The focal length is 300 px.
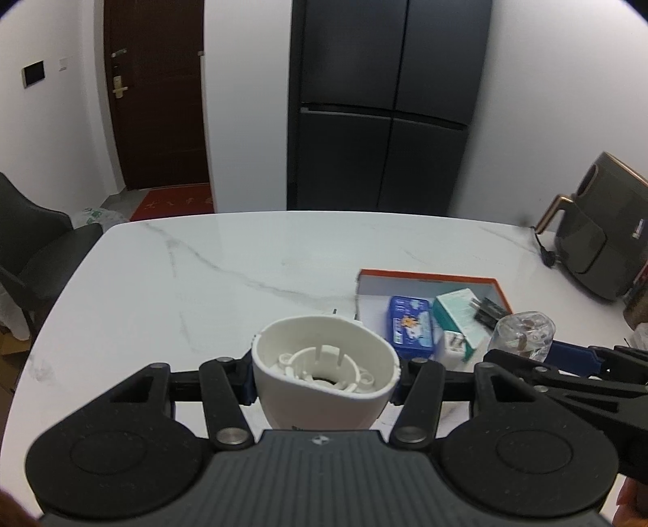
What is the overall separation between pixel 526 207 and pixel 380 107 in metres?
0.732

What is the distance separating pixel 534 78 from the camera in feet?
2.449

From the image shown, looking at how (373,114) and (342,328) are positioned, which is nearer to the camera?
(342,328)

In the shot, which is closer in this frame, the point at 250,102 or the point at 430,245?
the point at 430,245

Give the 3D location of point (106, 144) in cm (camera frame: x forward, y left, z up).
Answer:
(165.2, 160.7, 99.4)

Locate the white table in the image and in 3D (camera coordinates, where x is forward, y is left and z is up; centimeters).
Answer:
[203, 264], at (48.2, 20.3, 2.4)

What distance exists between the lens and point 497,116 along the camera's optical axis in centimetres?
104.2

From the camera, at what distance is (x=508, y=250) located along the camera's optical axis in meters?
0.587

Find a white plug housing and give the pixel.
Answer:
[324,377]

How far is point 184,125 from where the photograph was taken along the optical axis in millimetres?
1791

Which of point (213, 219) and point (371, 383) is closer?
point (371, 383)

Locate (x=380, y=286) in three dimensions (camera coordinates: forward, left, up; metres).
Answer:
(0.440, -0.083, -0.012)

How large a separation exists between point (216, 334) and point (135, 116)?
7.136 feet

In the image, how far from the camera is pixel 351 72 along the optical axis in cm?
102.5

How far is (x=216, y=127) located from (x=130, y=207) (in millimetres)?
1273

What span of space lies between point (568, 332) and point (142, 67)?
251.6cm

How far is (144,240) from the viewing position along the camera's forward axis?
1.717ft

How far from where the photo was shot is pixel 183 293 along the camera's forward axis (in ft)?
1.414

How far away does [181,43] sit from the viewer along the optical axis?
1.370 m
